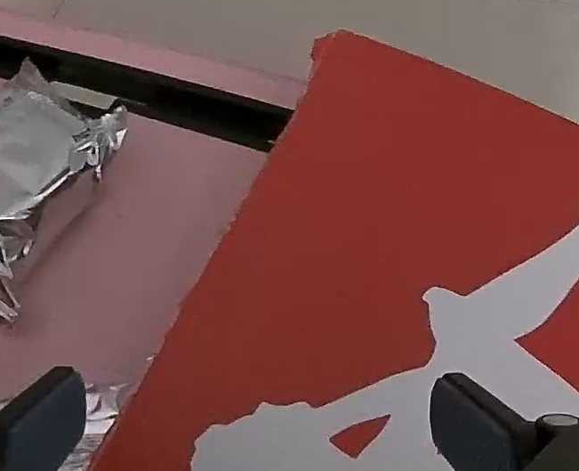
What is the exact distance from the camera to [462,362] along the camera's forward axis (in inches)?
7.51

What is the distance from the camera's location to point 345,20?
2.153 ft

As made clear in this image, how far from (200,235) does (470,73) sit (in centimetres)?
47.4

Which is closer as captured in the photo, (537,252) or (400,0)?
(537,252)

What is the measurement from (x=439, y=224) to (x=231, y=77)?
0.125 metres

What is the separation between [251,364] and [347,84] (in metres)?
0.106

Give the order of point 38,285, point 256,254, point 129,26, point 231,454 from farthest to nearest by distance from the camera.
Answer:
point 129,26
point 38,285
point 256,254
point 231,454

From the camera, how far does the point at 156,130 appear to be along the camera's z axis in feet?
0.888

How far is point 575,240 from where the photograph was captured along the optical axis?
0.211 m

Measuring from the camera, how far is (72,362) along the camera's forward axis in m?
0.224

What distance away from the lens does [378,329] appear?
19.4 centimetres

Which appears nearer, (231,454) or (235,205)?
(231,454)

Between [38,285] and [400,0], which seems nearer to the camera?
[38,285]

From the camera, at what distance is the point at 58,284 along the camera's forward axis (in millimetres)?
237

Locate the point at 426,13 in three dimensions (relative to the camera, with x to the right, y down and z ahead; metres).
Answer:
(0.148, -0.235, 0.670)

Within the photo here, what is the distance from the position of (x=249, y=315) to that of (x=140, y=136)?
0.366 ft

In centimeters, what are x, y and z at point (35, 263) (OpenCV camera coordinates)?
(-9.5, 1.1, 23.5)

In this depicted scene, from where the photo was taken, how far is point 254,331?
0.627ft

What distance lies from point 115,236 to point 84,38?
0.108 m

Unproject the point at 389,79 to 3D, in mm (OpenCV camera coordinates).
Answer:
(37, -56, 235)

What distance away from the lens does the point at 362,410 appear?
18.3cm

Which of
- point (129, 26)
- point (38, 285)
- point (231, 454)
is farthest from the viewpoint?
point (129, 26)

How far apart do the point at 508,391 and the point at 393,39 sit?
524 mm
